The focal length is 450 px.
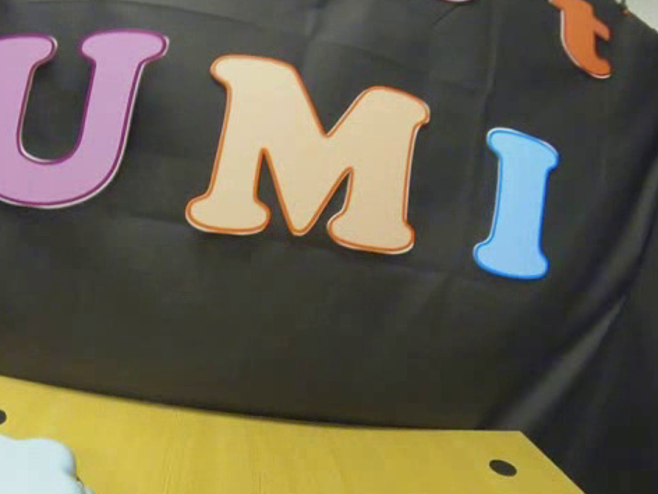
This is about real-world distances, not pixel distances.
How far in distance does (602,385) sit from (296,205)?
81.1 cm

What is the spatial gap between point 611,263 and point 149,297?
34.96 inches

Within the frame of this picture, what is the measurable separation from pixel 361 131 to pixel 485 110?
24.1 centimetres

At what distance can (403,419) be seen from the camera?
73.4 centimetres

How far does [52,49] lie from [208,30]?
234 millimetres

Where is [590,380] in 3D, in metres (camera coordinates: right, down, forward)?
(0.598, 0.296, 0.837)

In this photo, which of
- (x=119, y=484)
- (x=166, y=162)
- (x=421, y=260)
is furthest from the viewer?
(x=421, y=260)

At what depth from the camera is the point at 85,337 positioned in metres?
0.593

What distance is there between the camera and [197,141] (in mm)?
595

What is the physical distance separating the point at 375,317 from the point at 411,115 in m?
0.369

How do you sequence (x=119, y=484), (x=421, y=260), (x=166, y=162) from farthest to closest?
(x=421, y=260) > (x=166, y=162) > (x=119, y=484)

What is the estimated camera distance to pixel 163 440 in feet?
1.788

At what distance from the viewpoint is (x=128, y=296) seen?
0.599 m

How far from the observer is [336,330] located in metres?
0.681

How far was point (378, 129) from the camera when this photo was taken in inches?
26.00

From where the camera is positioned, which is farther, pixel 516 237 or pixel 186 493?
pixel 516 237

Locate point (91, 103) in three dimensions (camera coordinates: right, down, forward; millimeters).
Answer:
(-321, -249, 544)

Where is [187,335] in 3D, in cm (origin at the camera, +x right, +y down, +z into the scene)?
(-21.0, 14.6, 62.7)

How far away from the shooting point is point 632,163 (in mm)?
800

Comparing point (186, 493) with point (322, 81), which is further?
point (322, 81)

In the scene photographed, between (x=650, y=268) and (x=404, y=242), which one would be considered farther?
(x=650, y=268)

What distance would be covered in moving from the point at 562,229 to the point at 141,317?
29.56 inches

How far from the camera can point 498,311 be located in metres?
0.746
